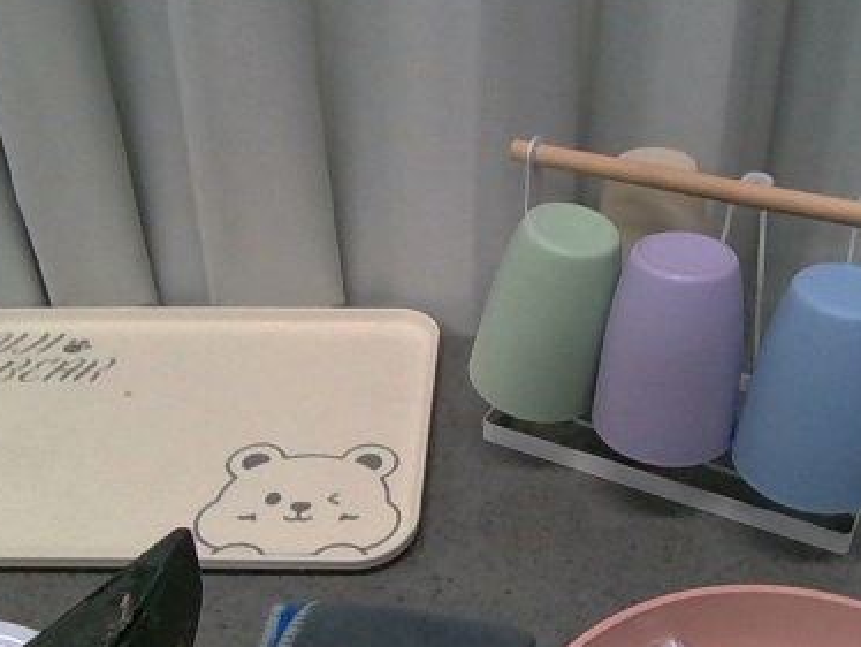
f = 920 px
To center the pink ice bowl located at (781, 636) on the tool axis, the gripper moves 0.105 m to the right and 0.199 m down.
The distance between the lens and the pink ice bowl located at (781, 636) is 0.347 m.
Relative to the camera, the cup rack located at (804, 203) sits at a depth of 0.487 m.
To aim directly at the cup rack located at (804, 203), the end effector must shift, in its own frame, down.
